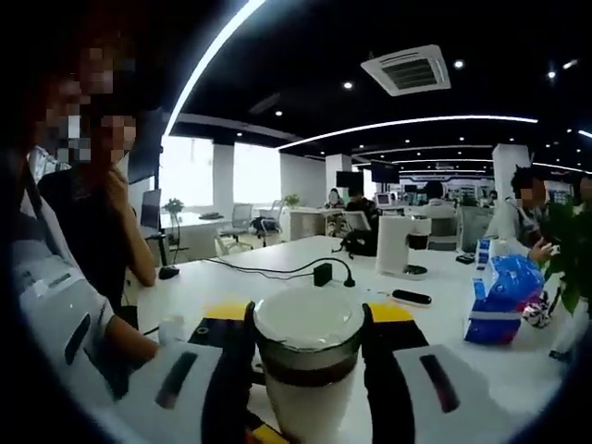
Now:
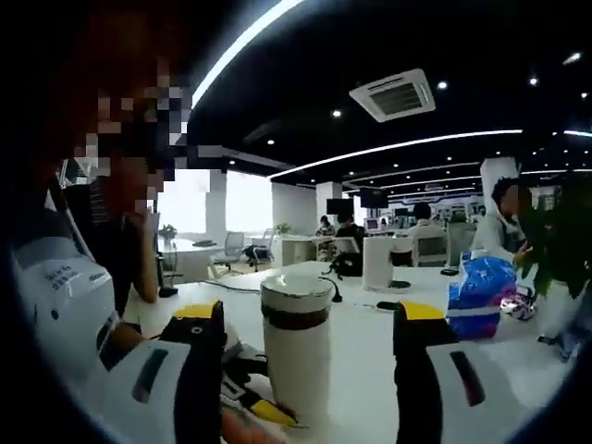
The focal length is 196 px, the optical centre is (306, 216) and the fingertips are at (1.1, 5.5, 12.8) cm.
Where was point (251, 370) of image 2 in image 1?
[253, 380]
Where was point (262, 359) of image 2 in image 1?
[262, 370]
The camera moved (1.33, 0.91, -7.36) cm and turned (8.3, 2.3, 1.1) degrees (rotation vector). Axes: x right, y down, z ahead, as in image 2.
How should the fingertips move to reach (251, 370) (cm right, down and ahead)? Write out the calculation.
Match in image 1: (253, 380)
Lens distortion: too large to triangulate
Depth ≈ 21.3 cm
Right of the camera ≈ -8.2 cm
Down from the camera ≈ 22.7 cm
From the fingertips = (right, down, depth) - fingertips = (-8.2, 22.7, 21.3) - (1.1, 5.5, 12.8) = (-9.3, 17.2, 8.5) cm
Between the fingers? no
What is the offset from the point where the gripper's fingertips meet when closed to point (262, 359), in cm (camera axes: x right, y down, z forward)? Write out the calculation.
Match in image 1: (262, 370)
Lens distortion: too large to triangulate
Depth ≈ 22.2 cm
Right of the camera ≈ -6.5 cm
Down from the camera ≈ 20.7 cm
From the fingertips = (right, down, depth) - fingertips = (-6.5, 20.7, 22.2) - (1.1, 5.5, 12.8) = (-7.6, 15.2, 9.4) cm
Between the fingers? no
